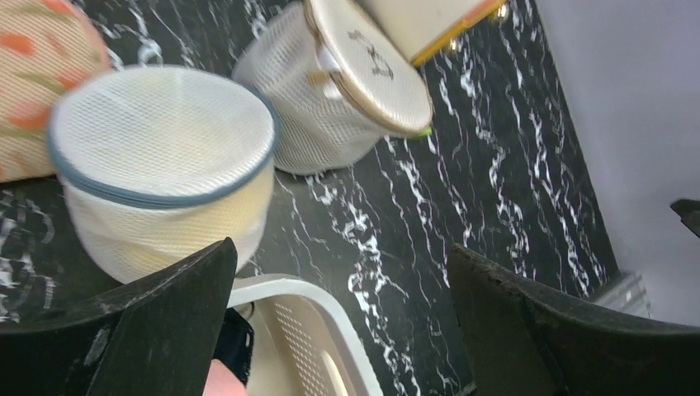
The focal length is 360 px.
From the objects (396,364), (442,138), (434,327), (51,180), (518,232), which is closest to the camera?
(51,180)

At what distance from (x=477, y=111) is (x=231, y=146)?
0.429 meters

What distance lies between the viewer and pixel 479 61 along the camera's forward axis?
0.571 metres

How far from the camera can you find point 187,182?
0.232 m

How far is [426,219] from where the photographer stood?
0.494 m

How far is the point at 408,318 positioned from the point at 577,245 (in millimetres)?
379

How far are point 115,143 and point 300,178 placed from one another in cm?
21.5

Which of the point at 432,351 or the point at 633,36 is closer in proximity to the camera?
the point at 432,351

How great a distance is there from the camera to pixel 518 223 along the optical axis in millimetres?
571

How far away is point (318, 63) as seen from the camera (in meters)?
0.273

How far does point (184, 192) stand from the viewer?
22.9 cm

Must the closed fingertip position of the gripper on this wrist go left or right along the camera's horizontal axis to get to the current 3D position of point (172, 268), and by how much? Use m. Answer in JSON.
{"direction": "left", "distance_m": 0.050}

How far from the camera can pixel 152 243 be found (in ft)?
0.821

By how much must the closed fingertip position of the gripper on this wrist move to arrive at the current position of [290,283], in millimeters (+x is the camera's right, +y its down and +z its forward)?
(-28, 28, 55)

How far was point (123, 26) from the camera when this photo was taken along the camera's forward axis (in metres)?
0.359

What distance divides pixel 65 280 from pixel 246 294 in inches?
9.16

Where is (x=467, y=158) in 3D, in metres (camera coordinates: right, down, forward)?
(0.187, -0.064, 0.539)

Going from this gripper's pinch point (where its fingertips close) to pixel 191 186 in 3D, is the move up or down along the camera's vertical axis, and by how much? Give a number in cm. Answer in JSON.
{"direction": "up", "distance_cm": 2.8}

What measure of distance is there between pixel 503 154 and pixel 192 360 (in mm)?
569

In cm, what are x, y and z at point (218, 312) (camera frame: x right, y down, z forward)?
(-4.5, 4.0, 12.9)

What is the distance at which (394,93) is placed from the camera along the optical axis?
31.4 cm

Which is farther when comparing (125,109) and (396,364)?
(396,364)

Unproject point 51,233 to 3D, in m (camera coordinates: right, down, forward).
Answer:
(-0.262, 0.028, 0.316)

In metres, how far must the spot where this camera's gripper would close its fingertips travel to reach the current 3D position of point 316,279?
0.279

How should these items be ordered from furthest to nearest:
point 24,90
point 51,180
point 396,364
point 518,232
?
point 518,232, point 396,364, point 51,180, point 24,90

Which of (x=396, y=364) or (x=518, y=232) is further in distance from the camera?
(x=518, y=232)

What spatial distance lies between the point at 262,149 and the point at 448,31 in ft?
0.681
